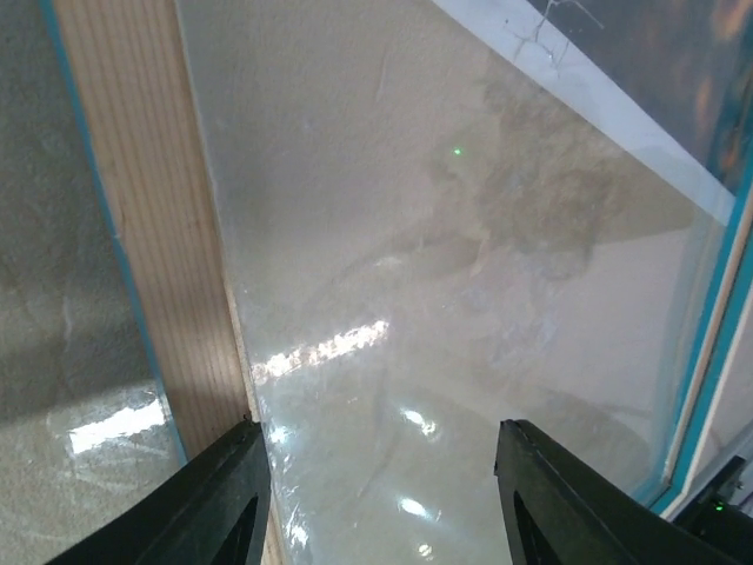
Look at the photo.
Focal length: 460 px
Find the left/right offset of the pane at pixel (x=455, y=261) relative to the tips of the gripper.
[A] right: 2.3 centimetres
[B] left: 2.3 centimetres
[A]

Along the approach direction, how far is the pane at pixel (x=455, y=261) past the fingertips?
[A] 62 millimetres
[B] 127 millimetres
[A]

